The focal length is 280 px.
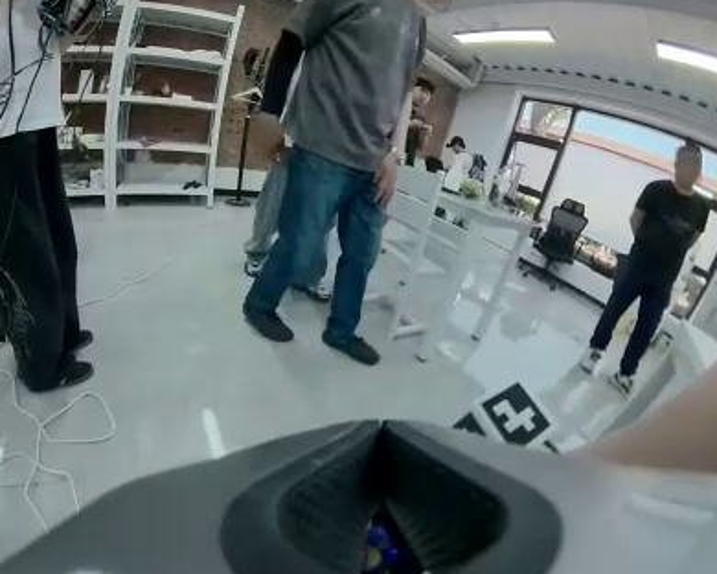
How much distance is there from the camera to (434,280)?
2.31m

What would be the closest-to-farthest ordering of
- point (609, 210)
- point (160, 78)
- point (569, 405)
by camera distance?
point (569, 405)
point (160, 78)
point (609, 210)

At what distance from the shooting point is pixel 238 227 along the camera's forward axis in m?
2.37

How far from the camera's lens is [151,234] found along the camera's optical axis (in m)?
1.84

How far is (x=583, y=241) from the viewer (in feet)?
10.29

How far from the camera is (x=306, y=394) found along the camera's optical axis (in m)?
0.99

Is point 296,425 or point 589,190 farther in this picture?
point 589,190

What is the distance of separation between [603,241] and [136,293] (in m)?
4.79

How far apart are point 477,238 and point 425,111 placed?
4.07 m

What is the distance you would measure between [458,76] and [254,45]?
2.97 meters

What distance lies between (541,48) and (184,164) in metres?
4.51

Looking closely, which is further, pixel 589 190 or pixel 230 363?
pixel 589 190

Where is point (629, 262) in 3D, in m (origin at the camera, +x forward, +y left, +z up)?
(1.332, -1.740, 0.157)

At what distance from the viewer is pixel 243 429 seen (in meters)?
0.81

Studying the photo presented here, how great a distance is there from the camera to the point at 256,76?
2.41 m

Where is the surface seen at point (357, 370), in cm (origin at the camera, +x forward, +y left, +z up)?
(116.4, 0.6, -35.9)

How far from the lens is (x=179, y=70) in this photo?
85.67 inches
